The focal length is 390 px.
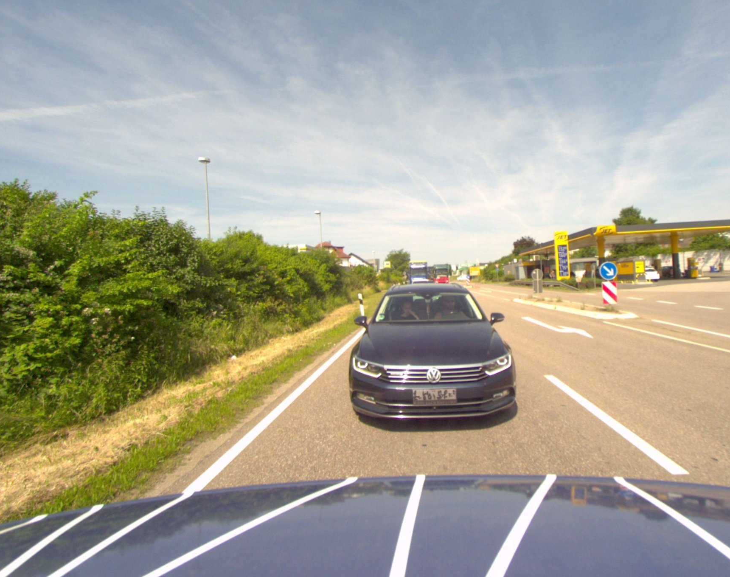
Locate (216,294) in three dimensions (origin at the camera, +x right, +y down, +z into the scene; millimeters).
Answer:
(-4305, 177, 12354)

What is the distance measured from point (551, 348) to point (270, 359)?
6499 mm

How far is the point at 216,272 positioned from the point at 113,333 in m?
6.42

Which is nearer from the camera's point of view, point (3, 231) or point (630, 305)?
point (3, 231)

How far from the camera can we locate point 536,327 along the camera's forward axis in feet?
37.3

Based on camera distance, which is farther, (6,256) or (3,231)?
(3,231)

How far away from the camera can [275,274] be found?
16757 millimetres

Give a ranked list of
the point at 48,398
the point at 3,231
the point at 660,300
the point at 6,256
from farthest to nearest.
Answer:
the point at 660,300 > the point at 3,231 > the point at 6,256 > the point at 48,398

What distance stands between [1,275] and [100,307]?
4.39 feet

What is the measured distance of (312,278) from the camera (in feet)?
74.0

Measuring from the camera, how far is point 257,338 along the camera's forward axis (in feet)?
41.9

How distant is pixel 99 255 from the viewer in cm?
823

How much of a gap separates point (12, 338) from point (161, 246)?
4883mm

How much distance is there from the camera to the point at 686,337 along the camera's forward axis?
27.9 feet

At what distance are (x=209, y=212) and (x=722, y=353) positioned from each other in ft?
79.6

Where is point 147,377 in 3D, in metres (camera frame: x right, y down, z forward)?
(-3.96, 1.64, 7.94)

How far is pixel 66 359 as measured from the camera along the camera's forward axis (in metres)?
6.92

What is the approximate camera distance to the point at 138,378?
7652 mm

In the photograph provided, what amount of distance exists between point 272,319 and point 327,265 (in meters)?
10.8

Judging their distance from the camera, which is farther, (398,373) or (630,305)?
(630,305)

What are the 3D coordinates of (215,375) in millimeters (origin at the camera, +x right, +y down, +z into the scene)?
(-3251, 1951, 9343)

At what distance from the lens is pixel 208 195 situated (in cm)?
2401

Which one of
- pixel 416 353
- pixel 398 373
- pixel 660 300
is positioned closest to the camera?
pixel 398 373
